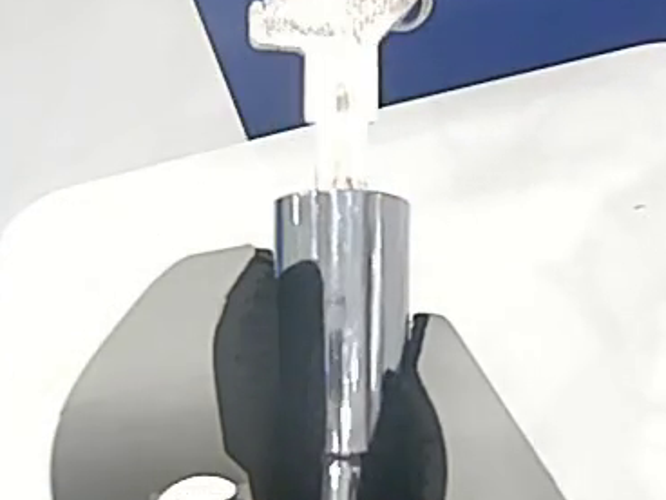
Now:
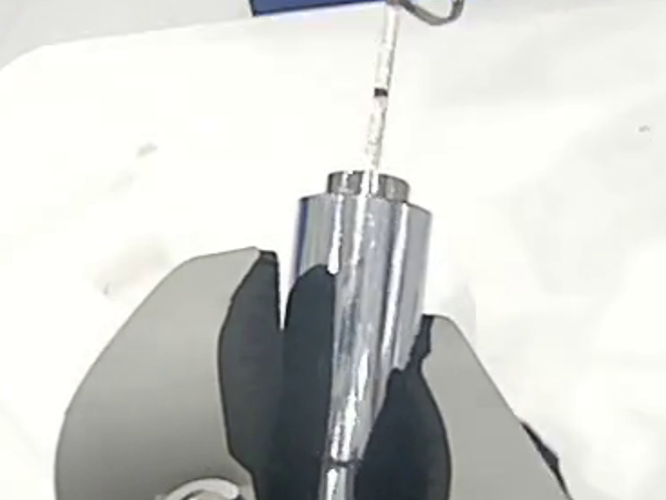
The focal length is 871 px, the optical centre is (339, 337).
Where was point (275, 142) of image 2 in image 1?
hidden
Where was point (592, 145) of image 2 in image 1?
[592, 228]
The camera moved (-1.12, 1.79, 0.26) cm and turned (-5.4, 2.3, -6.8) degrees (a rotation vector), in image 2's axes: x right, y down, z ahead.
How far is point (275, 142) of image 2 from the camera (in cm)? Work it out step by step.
Same point in image 1: hidden, so can't triangulate
Estimated depth ≈ 59.0 cm
